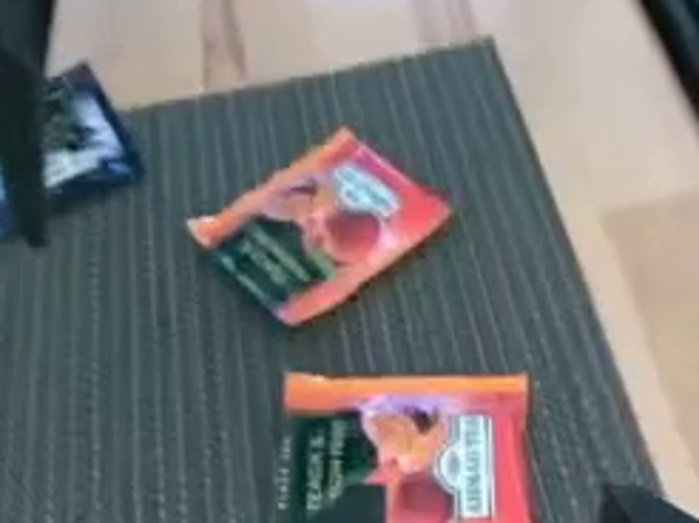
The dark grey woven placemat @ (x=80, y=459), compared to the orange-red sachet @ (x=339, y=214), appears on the left side in the image.
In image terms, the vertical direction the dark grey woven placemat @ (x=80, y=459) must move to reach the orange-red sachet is up.
